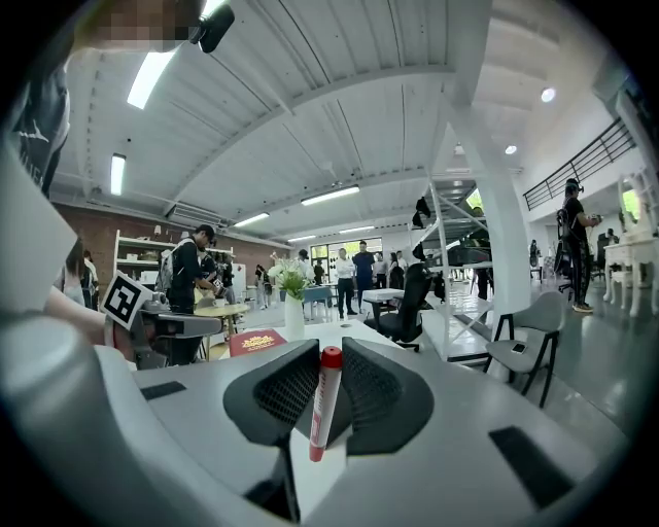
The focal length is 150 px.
Of pixel column 343, row 192 and pixel column 437, row 185, the one farther from the camera is pixel column 343, row 192.
Of pixel column 417, row 129 and pixel column 393, row 302, the one farther from the camera is pixel column 393, row 302.
Of pixel column 258, row 259 and pixel column 249, row 142, the one farther from the camera is pixel column 258, row 259.
Pixel column 420, row 301 sits 1.4 metres from the camera.
A straight line from pixel column 258, row 259 to pixel column 437, row 185 would be 5.4 metres long.
The Euclidean distance from pixel column 343, row 192 to pixel column 420, row 301 measures 2.2 metres.
